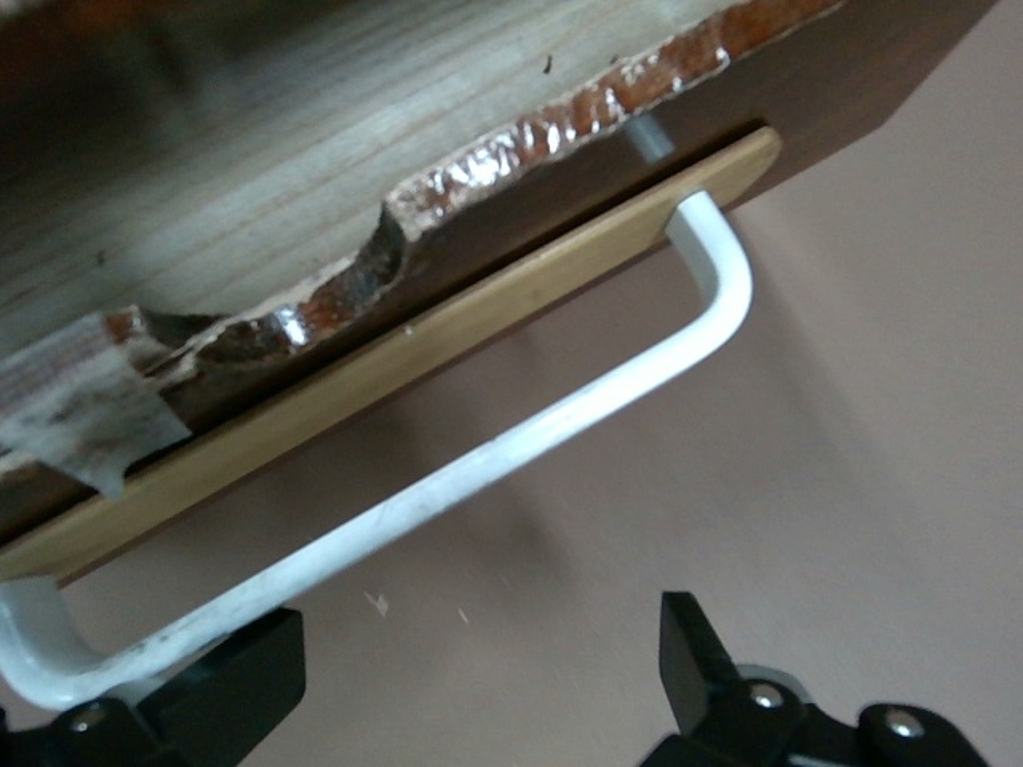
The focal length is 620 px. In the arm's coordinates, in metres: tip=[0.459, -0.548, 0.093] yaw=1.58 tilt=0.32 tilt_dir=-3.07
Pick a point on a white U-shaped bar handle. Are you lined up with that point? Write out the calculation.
White U-shaped bar handle: at (48, 663)
Going straight down, the gripper lands at: (499, 592)
Error right in the image ≈ -0.081 m
Error up in the image ≈ -0.001 m
Image right, in the arm's axes = (cos(yaw), sin(yaw)) = (cos(1.58), sin(1.58)) = (-0.009, 1.000)
Image up, in the arm's axes = (-sin(yaw), cos(yaw)) = (-1.000, -0.009)
Move = error right × image right + error up × image up = -0.081 × (-0.009, 1.000) + (-0.001) × (-1.000, -0.009) = (0.002, -0.081) m
Goal = tip + move = (0.459, -0.548) + (0.002, -0.081) = (0.461, -0.629) m
Length of the move = √(0.002² + (-0.081)²) = 0.081 m
Lined up (within 0.02 m)? 0.081 ≥ 0.02, so no
